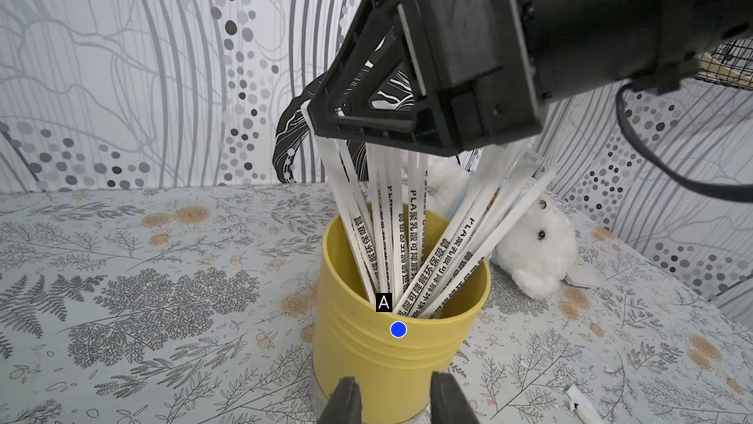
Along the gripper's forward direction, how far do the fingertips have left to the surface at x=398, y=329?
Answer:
2.4 inches more.
